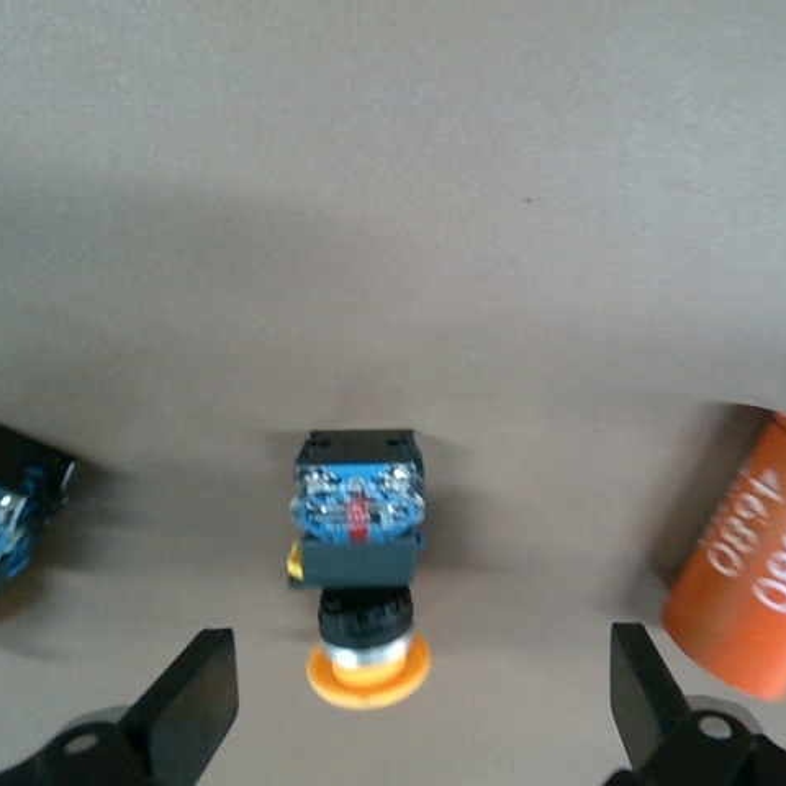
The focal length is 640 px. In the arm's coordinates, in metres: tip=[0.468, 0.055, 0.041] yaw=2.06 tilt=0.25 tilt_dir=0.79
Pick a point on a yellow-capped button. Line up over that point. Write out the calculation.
Yellow-capped button: at (362, 557)
Spot straight below the gripper: (423, 536)
Gap right in the picture ≈ -0.017 m
Gap up in the picture ≈ 0.010 m (as if seen from straight overhead; perspective puts the point's pixel below the landing spot)
Picture right, in the arm's axes = (cos(yaw), sin(yaw)) = (cos(2.06), sin(2.06)) = (-0.470, 0.883)
Picture up, in the arm's axes = (-sin(yaw), cos(yaw)) = (-0.883, -0.470)
Move = gap right * picture right + gap up * picture up = -0.017 * (-0.470, 0.883) + 0.010 * (-0.883, -0.470) = (-0.001, -0.020) m
Goal = tip + move = (0.468, 0.055) + (-0.001, -0.020) = (0.467, 0.035) m
Length of the move = sqrt((-0.001)^2 + (-0.020)^2) = 0.02002 m
Lined up before the move (within 0.02 m)? 0.02002 >= 0.02, so no
